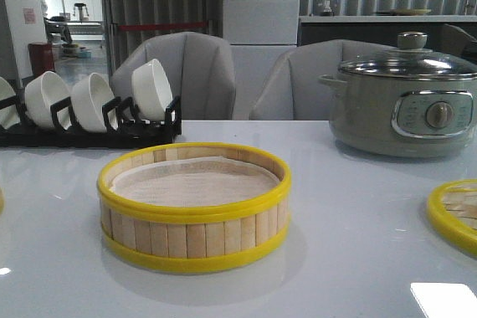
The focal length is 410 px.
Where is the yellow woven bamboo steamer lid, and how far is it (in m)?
(460, 210), 0.471 m
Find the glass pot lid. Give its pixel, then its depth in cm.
(412, 57), 69.8 cm
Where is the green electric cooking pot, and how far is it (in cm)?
(433, 115), 62.4 cm
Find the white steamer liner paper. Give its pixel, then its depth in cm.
(192, 182), 54.6 cm
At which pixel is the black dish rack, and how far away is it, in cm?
(120, 131), 75.7 cm
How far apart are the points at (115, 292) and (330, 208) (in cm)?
29.5
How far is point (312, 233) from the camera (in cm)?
47.7
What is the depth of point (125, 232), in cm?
40.7
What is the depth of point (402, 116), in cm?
63.8
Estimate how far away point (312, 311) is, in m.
0.355
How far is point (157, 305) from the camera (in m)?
0.363
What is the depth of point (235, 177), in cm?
55.6
